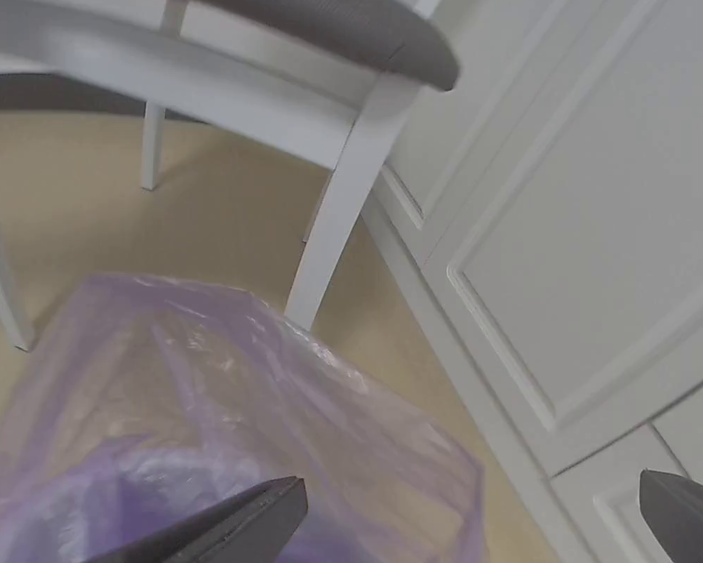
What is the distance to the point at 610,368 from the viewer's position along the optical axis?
33.1 centimetres

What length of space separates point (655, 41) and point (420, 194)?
43.8cm

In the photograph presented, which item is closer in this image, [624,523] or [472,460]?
[624,523]

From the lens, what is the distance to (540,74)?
0.41m

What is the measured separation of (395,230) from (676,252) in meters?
0.52

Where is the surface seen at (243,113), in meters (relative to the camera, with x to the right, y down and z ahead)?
(-0.067, -0.096, 0.208)

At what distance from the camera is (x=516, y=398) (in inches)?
17.93

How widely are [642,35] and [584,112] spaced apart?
11.7 centimetres

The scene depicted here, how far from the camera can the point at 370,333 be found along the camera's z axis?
0.62 meters

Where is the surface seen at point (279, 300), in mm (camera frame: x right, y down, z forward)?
(-117, 30, 605)

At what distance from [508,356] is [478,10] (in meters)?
0.57

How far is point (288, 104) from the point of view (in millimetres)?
204

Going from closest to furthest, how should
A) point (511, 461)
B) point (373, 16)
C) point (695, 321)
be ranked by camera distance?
point (373, 16) → point (695, 321) → point (511, 461)

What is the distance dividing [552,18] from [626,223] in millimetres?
313

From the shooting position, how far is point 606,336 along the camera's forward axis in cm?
33.6

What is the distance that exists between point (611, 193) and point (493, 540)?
0.48m

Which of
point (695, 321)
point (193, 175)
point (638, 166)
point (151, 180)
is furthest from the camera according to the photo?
point (193, 175)

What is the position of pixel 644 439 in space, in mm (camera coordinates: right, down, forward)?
(309, 176, 288)

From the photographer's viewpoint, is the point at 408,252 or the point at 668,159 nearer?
the point at 668,159

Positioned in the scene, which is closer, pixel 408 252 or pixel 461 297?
pixel 461 297

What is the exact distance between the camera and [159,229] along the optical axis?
2.030ft

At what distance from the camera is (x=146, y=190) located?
673 millimetres

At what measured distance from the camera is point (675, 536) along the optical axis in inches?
1.97
